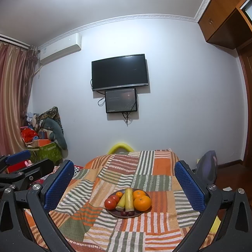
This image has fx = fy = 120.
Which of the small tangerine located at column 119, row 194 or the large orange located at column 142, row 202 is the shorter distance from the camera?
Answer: the large orange
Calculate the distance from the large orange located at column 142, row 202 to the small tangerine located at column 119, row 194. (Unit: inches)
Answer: approximately 5.7 inches
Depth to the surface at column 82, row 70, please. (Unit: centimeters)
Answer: approximately 154.0 centimeters
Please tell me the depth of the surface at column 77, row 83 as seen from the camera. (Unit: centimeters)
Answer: approximately 157.1 centimeters
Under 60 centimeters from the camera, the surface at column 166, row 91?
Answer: no
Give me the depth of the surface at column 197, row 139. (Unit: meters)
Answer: approximately 1.431 meters
